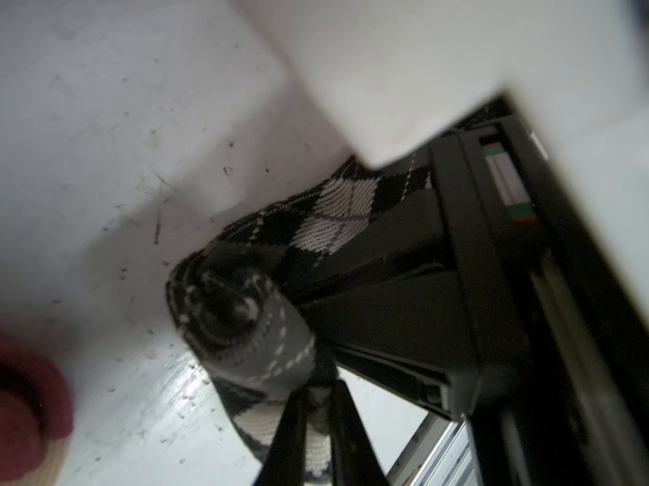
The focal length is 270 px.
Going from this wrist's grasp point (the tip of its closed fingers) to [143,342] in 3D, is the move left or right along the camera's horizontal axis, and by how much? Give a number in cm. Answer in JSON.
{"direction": "left", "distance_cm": 6.4}

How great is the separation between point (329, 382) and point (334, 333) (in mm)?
20

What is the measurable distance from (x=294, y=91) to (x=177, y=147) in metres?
0.05

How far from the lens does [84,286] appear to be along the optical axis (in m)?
0.09

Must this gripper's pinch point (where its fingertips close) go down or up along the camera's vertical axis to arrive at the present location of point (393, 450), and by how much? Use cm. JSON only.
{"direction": "down", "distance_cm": 8.2}

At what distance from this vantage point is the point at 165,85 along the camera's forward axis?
0.09 metres

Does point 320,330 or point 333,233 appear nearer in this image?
point 320,330

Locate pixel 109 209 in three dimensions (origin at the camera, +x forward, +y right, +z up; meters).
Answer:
(0.087, -0.070, 0.010)

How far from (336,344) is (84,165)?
0.09 metres

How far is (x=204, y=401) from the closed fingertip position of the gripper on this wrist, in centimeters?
5.5

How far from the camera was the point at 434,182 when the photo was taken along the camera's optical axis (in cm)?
8.4

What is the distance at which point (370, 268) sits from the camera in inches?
3.35

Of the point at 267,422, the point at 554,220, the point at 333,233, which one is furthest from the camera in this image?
the point at 333,233

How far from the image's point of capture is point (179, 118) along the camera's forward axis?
0.09 metres

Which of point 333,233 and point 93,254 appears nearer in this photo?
point 93,254

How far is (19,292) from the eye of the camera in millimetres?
81

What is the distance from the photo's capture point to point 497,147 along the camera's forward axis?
8.2 cm

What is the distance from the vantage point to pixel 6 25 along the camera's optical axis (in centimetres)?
6.8

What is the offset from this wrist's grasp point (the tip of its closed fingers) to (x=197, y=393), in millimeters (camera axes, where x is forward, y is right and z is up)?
(20, -50, -10)

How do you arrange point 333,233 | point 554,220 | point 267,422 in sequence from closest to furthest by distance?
point 554,220 → point 267,422 → point 333,233

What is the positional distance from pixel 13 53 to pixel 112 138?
0.03 meters

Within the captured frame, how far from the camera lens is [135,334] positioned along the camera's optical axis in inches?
3.90

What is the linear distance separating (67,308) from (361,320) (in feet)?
0.31

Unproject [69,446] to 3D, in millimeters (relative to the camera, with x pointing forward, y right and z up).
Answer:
(96, -90, -68)

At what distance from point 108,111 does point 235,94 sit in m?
0.04

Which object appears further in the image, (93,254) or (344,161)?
(344,161)

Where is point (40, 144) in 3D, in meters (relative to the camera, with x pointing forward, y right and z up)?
(0.076, -0.081, 0.026)
